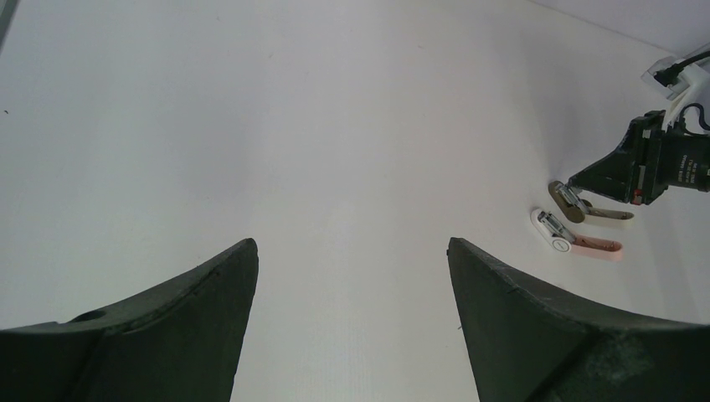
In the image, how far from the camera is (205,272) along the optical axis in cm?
10.3

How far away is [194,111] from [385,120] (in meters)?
0.221

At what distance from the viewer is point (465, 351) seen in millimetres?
399

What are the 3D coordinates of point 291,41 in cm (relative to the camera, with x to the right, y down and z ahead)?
(-8.1, -20.0, 44.3)

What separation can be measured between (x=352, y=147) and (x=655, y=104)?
0.658 metres

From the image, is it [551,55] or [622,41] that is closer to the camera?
[551,55]

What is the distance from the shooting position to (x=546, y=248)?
1.592 ft

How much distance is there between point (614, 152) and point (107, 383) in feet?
1.698

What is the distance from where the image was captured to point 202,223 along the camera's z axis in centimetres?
34.4

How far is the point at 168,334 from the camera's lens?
7.8cm

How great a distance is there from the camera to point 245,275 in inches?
5.15

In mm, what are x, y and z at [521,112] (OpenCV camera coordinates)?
(250, -140, 550)

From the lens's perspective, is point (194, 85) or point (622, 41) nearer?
point (194, 85)

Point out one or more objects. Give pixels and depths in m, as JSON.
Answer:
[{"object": "pink-and-white stapler", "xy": [554, 232], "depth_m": 0.480}]

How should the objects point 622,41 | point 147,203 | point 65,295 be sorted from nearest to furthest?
point 65,295 < point 147,203 < point 622,41

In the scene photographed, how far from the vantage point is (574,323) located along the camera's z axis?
6.4 cm

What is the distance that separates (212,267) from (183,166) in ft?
0.930

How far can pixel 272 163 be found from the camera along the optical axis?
0.387 meters
